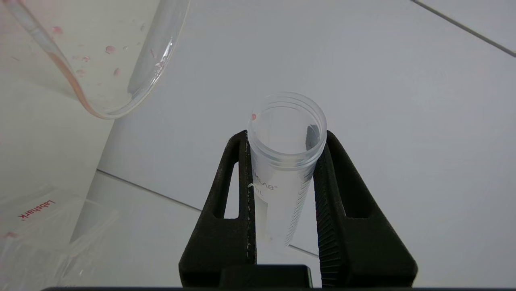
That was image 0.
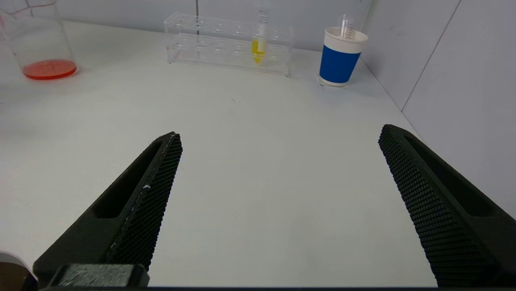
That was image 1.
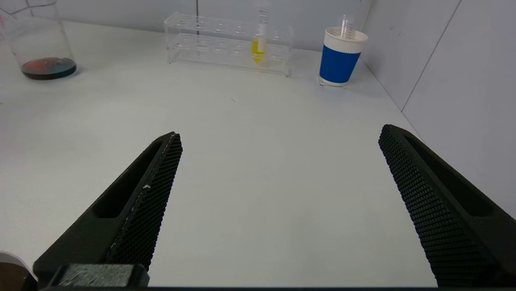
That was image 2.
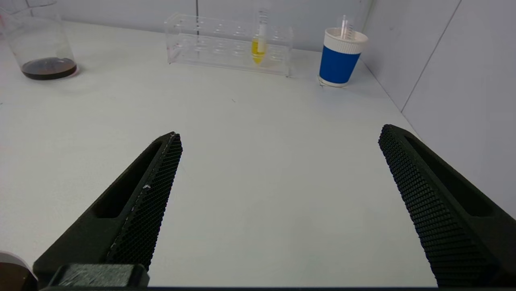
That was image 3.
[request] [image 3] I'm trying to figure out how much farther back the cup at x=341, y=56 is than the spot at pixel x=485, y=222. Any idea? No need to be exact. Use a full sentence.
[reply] From the viewpoint, the cup at x=341, y=56 is farther than the spot at pixel x=485, y=222 by approximately 39 centimeters.
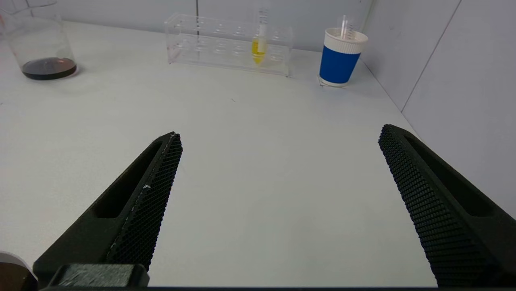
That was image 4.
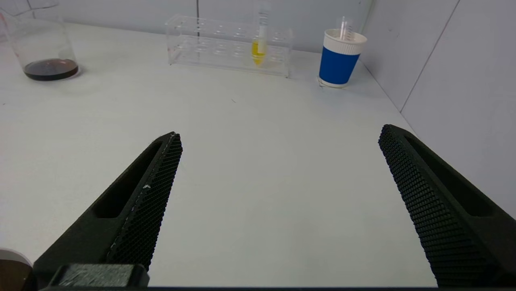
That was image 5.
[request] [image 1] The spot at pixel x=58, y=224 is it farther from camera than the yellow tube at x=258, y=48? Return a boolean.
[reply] false
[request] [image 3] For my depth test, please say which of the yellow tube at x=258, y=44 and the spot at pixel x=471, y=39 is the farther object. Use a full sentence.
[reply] Of the two, the yellow tube at x=258, y=44 and the spot at pixel x=471, y=39, the farther is the yellow tube at x=258, y=44.
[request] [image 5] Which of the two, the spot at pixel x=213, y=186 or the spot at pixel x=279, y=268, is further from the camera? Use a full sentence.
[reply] Of the spot at pixel x=213, y=186 and the spot at pixel x=279, y=268, the one farther from the camera is the spot at pixel x=213, y=186.
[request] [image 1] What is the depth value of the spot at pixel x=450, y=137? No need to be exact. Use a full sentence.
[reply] The distance between the camera and the spot at pixel x=450, y=137 comes out to 34 centimeters.
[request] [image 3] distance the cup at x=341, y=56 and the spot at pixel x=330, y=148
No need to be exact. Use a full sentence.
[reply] From the cup at x=341, y=56 to the spot at pixel x=330, y=148 it is 20 centimeters.
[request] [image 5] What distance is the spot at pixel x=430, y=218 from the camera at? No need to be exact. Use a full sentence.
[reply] Seen from the camera, the spot at pixel x=430, y=218 lies at a depth of 9 centimeters.
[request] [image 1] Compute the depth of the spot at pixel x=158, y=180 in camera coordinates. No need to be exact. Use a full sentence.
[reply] The distance between the lens and the spot at pixel x=158, y=180 is 10 centimeters.
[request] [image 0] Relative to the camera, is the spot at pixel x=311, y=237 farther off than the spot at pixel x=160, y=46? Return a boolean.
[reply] true
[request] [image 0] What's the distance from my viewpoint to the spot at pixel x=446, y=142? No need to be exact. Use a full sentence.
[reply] The spot at pixel x=446, y=142 has a depth from the camera of 40 centimeters.
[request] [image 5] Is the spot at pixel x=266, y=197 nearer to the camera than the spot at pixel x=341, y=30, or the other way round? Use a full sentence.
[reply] Comparing the spot at pixel x=341, y=30 with the spot at pixel x=266, y=197, the nearer to the camera is the spot at pixel x=266, y=197.
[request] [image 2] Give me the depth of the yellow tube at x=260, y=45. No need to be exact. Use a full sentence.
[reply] Relative to the camera, the yellow tube at x=260, y=45 sits at a depth of 49 centimeters.
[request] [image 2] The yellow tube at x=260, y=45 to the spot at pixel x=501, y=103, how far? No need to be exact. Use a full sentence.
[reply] The distance of the yellow tube at x=260, y=45 from the spot at pixel x=501, y=103 is about 36 centimeters.
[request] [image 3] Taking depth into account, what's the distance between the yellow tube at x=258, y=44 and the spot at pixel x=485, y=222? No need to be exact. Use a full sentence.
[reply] The segment joining the yellow tube at x=258, y=44 and the spot at pixel x=485, y=222 has a length of 47 centimeters.
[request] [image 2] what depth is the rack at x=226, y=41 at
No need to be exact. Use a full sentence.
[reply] In camera coordinates, the rack at x=226, y=41 has a depth of 63 centimeters.
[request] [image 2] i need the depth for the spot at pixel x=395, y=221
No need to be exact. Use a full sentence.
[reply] Relative to the camera, the spot at pixel x=395, y=221 sits at a depth of 27 centimeters.
